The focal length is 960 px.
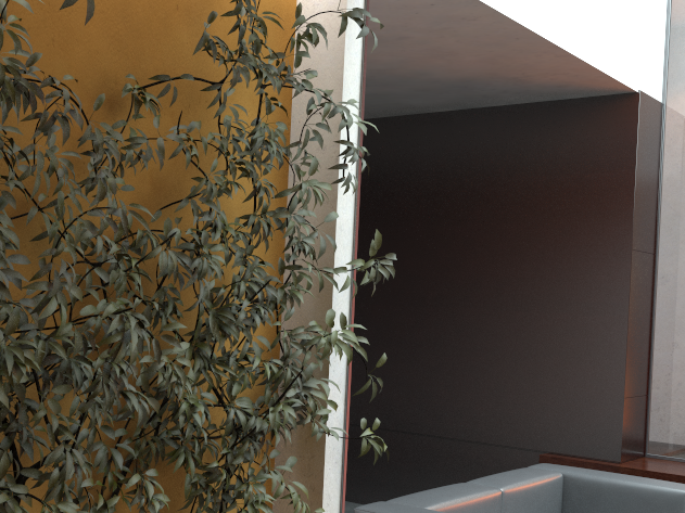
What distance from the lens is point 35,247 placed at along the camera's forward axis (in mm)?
2899

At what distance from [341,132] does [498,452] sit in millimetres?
3692

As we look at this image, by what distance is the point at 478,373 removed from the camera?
688 centimetres

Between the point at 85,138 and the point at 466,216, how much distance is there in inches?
183

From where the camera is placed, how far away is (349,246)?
12.5ft

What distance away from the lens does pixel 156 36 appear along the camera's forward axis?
10.8 ft

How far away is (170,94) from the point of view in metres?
3.36

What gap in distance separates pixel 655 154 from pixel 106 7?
453cm

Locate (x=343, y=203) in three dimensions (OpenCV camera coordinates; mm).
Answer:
(3, -206, 3769)

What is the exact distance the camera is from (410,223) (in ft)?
23.9

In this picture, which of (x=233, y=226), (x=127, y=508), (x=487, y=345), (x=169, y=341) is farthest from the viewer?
(x=487, y=345)

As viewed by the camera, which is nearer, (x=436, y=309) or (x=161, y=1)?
(x=161, y=1)

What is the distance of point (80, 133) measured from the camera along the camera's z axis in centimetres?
304

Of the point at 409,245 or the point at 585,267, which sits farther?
the point at 409,245

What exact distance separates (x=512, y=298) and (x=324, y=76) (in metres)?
3.36

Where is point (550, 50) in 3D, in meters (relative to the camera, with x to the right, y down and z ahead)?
(1.15, -1.13, 5.46)

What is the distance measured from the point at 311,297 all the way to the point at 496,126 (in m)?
3.55

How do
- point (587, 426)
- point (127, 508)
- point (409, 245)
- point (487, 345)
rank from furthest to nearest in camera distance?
point (409, 245) > point (487, 345) > point (587, 426) > point (127, 508)

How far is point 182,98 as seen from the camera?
3.41m

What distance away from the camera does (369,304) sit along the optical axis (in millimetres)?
7465

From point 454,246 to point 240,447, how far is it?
4073mm

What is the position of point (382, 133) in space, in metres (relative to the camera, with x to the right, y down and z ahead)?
(0.31, -0.94, 7.51)

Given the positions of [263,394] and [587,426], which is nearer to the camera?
[263,394]
